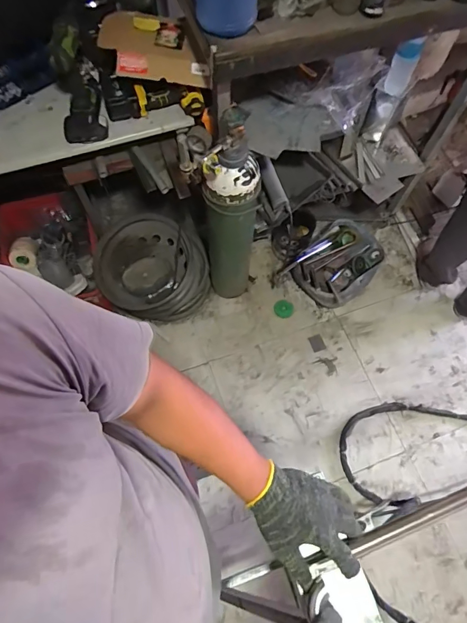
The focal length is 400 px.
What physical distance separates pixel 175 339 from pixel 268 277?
52.7 cm

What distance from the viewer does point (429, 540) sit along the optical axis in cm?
142.7

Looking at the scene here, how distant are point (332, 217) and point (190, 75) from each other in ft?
3.309

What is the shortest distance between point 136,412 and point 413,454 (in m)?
1.404

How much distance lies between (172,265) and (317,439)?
890 mm

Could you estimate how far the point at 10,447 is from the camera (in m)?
0.256

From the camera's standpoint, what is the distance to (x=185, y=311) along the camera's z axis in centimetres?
173.5

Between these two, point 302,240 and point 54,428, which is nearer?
point 54,428

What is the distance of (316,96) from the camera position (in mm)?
1264

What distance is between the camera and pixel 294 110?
1307mm

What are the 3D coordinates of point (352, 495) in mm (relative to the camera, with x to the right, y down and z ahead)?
(440, 680, 1479)

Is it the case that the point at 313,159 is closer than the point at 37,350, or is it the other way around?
the point at 37,350

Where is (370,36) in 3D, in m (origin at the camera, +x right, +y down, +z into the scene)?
(0.353, -0.707, 1.031)

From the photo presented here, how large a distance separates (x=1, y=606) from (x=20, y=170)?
1180mm

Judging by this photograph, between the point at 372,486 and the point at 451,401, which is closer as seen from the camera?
the point at 372,486

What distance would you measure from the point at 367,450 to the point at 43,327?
5.012 feet

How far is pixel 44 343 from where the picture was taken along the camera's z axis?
0.953 ft

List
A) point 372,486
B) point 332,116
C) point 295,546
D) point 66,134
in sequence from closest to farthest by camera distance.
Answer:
point 295,546, point 66,134, point 332,116, point 372,486

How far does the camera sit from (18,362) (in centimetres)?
27.2

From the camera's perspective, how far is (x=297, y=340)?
173.7 centimetres

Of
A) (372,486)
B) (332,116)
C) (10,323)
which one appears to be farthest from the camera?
(372,486)

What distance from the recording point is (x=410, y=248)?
1.958m

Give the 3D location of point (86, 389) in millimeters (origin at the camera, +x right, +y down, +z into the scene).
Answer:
(-122, 65, 334)
